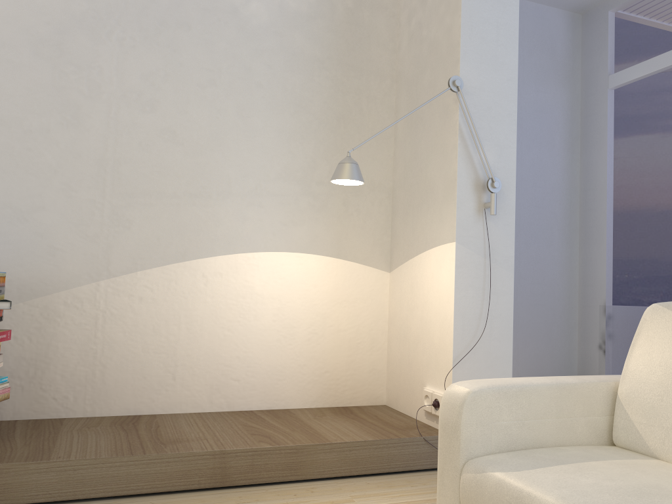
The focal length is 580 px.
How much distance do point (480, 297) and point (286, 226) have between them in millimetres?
1127

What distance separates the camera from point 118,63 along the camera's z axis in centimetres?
298

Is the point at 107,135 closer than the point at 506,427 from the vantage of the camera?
No

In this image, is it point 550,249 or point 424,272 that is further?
point 550,249

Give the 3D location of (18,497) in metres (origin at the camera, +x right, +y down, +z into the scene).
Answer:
(-1.16, 0.89, 2.12)

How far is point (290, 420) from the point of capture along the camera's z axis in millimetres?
2954

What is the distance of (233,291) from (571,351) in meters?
3.66

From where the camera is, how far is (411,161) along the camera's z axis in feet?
10.8

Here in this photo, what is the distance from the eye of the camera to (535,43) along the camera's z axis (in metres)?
5.45

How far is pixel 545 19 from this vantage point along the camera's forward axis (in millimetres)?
5504

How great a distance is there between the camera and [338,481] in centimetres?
254

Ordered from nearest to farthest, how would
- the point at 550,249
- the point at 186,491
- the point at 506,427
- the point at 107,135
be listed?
1. the point at 506,427
2. the point at 186,491
3. the point at 107,135
4. the point at 550,249

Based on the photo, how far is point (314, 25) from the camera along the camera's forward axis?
11.1 ft

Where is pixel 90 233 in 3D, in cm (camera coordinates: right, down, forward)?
(-123, -9, 290)

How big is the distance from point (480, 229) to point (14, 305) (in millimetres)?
2277

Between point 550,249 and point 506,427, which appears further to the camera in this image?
point 550,249

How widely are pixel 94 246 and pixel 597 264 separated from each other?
432 cm

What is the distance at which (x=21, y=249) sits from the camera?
279 centimetres

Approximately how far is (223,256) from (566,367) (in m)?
3.72

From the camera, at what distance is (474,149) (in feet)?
9.50

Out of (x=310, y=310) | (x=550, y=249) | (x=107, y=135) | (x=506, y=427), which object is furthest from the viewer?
(x=550, y=249)

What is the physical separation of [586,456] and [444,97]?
1921 mm

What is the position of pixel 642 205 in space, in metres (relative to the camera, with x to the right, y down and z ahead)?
(4.28, -0.66, 8.13)
